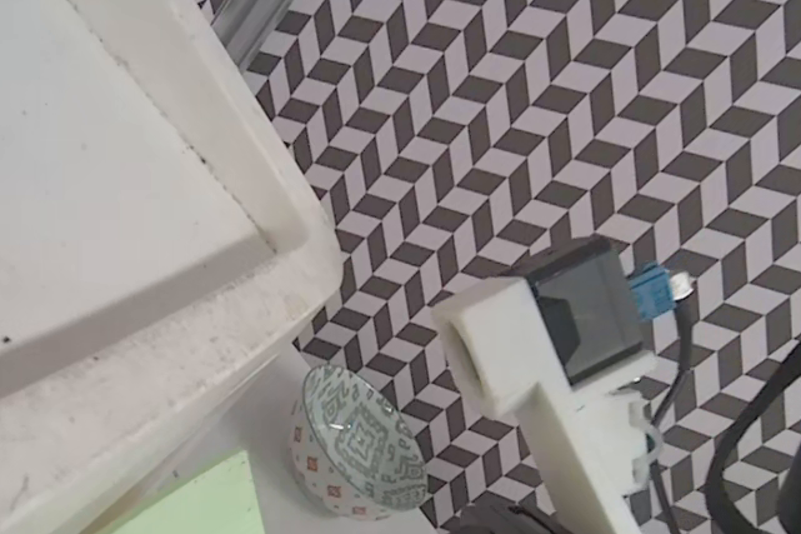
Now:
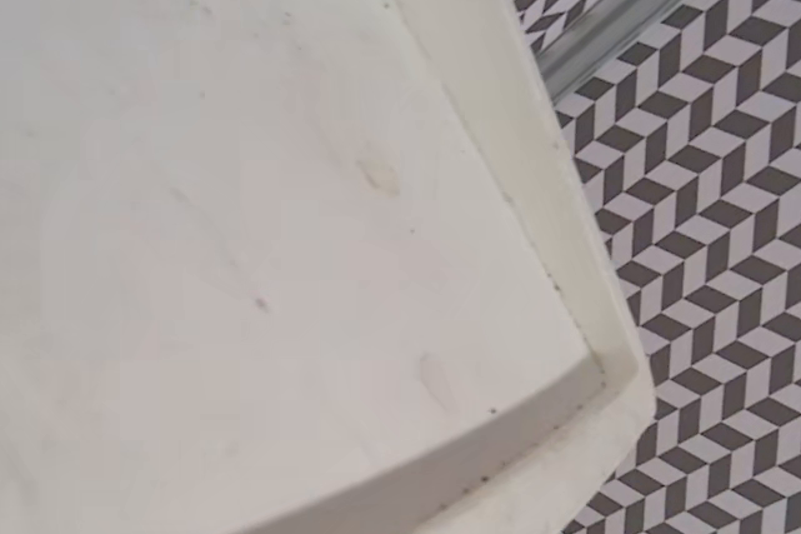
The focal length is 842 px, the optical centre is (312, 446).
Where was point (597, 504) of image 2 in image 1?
[445, 374]
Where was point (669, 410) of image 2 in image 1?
[496, 262]
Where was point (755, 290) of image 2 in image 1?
[556, 116]
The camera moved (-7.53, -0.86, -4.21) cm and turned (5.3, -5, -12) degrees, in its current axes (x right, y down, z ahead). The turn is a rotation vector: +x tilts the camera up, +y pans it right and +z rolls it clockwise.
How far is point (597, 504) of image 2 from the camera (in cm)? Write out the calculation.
Match in image 1: (445, 374)
Lens distortion: small
Corrected for the turn = (445, 374) rotated by (-5.3, 5, 12) degrees = (525, 488)
Shift in x = 525 - 597 = -72 px
Pixels from centre = 525 - 312 = 213 px
Depth = (focal length * move right - pixels from centre * move ahead) / shift = (842 * (-7.53) - 213 * (-4.21)) / (-72) = (-6340.26 - (-896.73)) / (-72) = -5443.53 / (-72) = 75.6 cm
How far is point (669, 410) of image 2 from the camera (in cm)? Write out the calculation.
Match in image 1: (496, 262)
Lens distortion: small, but non-square pixels can throw off triangulation
Estimated depth ≈ 72.2 cm
